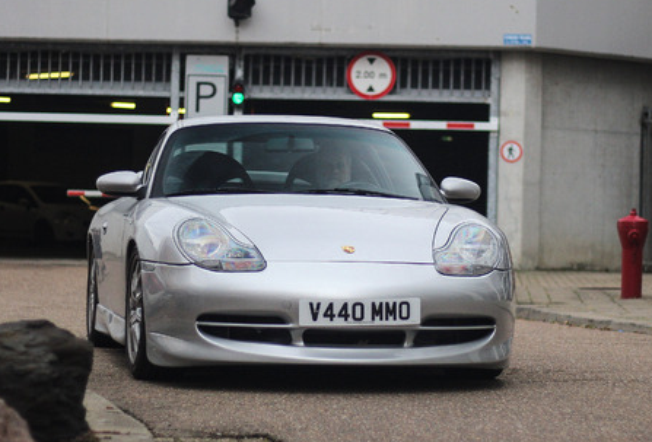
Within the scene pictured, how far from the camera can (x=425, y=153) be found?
1280 inches

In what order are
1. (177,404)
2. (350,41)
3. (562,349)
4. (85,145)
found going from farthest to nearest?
(85,145) > (350,41) > (562,349) > (177,404)

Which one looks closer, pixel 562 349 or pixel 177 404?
pixel 177 404

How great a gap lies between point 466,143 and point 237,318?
24.3m

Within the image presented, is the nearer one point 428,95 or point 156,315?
point 156,315

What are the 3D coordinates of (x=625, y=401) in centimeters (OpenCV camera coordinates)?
(143, 87, 697)

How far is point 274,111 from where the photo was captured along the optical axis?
79.9 feet

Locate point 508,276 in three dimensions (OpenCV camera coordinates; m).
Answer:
(0.93, 0.28, 7.45)

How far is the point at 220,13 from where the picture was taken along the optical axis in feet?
75.6

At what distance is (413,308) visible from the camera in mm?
7006

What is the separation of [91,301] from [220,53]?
14332mm

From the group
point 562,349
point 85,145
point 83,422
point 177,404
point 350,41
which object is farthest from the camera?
point 85,145

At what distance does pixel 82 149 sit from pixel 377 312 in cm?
3488

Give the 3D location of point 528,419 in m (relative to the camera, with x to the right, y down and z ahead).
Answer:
(0.89, 0.87, 6.36)

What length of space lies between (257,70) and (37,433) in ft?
61.7

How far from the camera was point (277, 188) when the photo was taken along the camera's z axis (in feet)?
26.3

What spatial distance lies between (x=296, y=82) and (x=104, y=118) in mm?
3134

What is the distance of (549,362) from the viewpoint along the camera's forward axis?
8848 millimetres

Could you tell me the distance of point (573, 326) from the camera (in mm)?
12643

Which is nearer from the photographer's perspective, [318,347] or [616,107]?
[318,347]

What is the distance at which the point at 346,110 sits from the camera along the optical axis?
24885 mm

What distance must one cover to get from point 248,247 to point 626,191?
1773cm

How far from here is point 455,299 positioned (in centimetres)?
711
